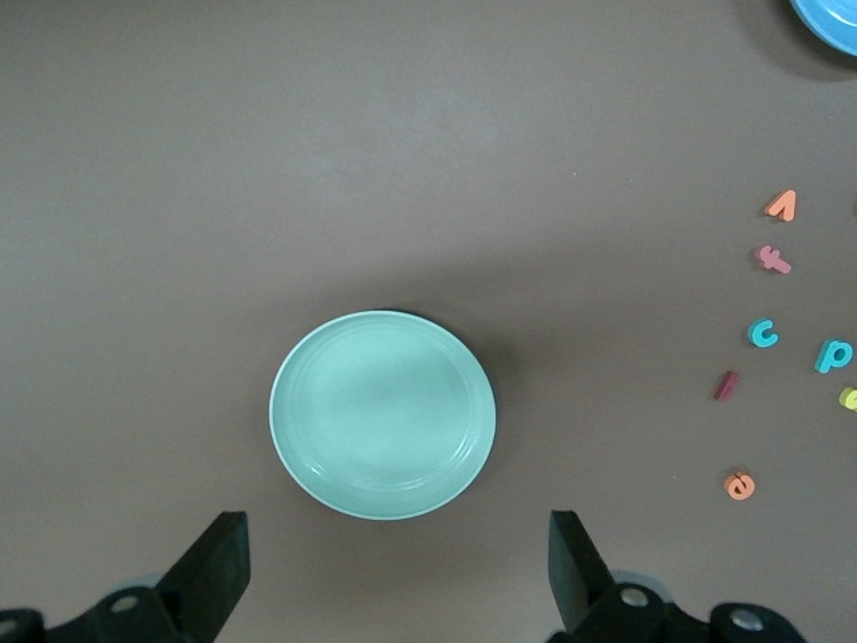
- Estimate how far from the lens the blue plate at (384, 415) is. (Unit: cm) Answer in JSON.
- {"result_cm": 47.4}
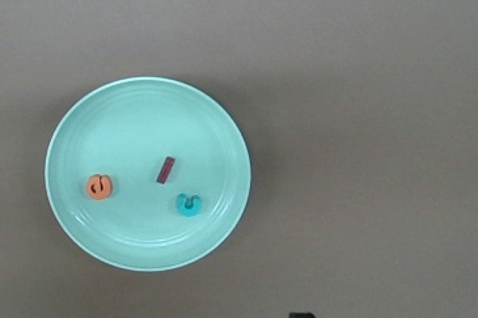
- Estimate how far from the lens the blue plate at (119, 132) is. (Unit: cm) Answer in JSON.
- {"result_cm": 49.8}
